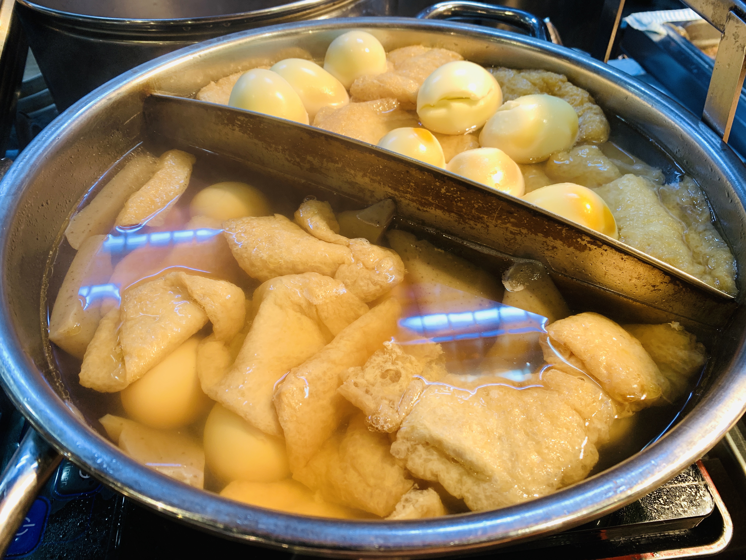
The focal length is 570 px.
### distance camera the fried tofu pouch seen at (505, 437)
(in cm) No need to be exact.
about 22 centimetres

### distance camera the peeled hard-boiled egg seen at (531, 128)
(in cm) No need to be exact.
about 32 centimetres

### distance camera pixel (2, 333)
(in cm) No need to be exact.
about 21 centimetres

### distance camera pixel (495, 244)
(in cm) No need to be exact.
about 28 centimetres

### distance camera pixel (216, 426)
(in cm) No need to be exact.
about 24 centimetres

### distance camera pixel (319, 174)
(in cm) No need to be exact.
about 31 centimetres

